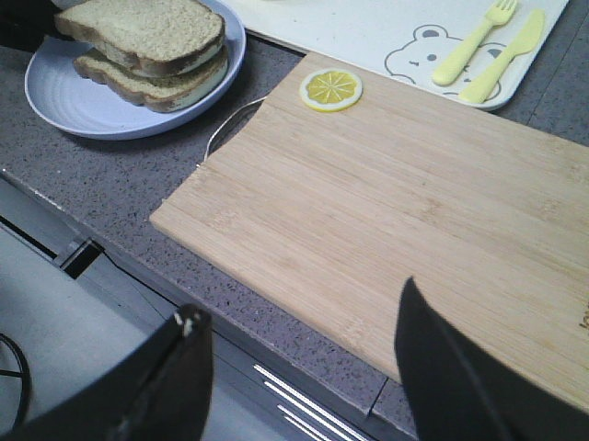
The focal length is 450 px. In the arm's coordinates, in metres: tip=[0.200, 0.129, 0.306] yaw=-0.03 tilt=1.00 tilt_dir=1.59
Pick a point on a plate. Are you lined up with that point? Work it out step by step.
Plate: at (83, 107)
Going straight down, the gripper lands: below the picture
Error right in the picture ≈ -0.231 m
Error up in the picture ≈ 0.317 m
Picture right, in the arm's axes = (cos(yaw), sin(yaw)) = (cos(-0.03), sin(-0.03)) = (1.000, -0.030)
Picture up, in the arm's axes = (-sin(yaw), cos(yaw)) = (0.030, 1.000)
Move = error right × picture right + error up × picture up = -0.231 × (1.000, -0.030) + 0.317 × (0.030, 1.000) = (-0.221, 0.324) m
New position = tip + move = (0.200, 0.129) + (-0.221, 0.324) = (-0.021, 0.453) m
Distance to move = √((-0.221)² + 0.324²) = 0.392 m
Lined up (within 0.02 m)? 0.392 ≥ 0.02, so no
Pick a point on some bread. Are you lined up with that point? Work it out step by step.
Bread: at (154, 37)
Going straight down, the gripper lands: below the picture
Error right in the picture ≈ -0.143 m
Error up in the picture ≈ 0.346 m
Picture right, in the arm's axes = (cos(yaw), sin(yaw)) = (cos(-0.03), sin(-0.03)) = (1.000, -0.030)
Picture up, in the arm's axes = (-sin(yaw), cos(yaw)) = (0.030, 1.000)
Move = error right × picture right + error up × picture up = -0.143 × (1.000, -0.030) + 0.346 × (0.030, 1.000) = (-0.133, 0.350) m
New position = tip + move = (0.200, 0.129) + (-0.133, 0.350) = (0.067, 0.479) m
Distance to move = √((-0.133)² + 0.350²) = 0.374 m
Lined up (within 0.02 m)? 0.374 ≥ 0.02, so no
